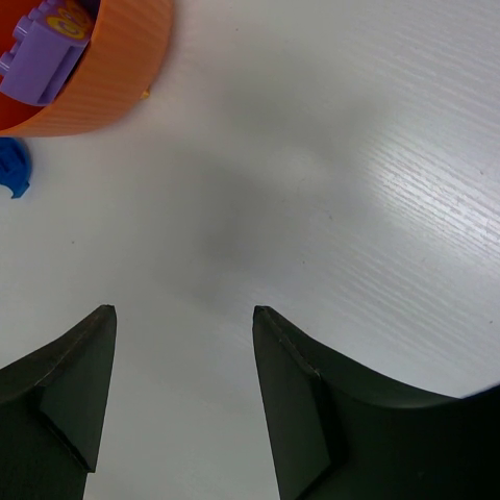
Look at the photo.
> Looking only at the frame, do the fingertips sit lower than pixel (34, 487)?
no
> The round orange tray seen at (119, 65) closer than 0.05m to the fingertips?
no
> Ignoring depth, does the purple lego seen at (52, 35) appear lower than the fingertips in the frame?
no
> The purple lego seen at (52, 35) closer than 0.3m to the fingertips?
yes
